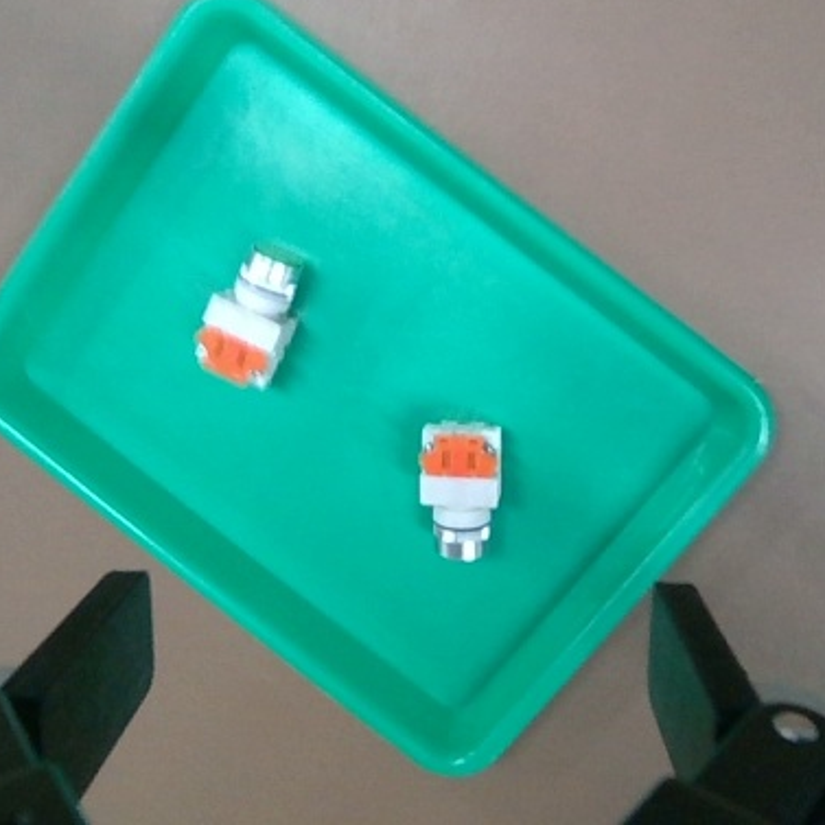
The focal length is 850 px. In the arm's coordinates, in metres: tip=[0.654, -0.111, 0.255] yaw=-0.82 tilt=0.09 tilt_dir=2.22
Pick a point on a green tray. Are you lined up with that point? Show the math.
Green tray: pixel (602, 344)
Going straight down, the gripper lands at: (483, 393)
Gap right in the picture ≈ 0.058 m
Gap up in the picture ≈ 0.024 m
Picture right, in the arm's axes = (cos(yaw), sin(yaw)) = (cos(-0.82), sin(-0.82)) = (0.682, -0.731)
Picture up, in the arm's axes = (-sin(yaw), cos(yaw)) = (0.731, 0.682)
Move = gap right * picture right + gap up * picture up = 0.058 * (0.682, -0.731) + 0.024 * (0.731, 0.682) = (0.057, -0.026) m
Target = tip + move = (0.654, -0.111) + (0.057, -0.026) = (0.711, -0.137) m
Distance to move = sqrt(0.057^2 + (-0.026)^2) = 0.063 m
Lined up (within 0.02 m)? 0.063 >= 0.02, so no
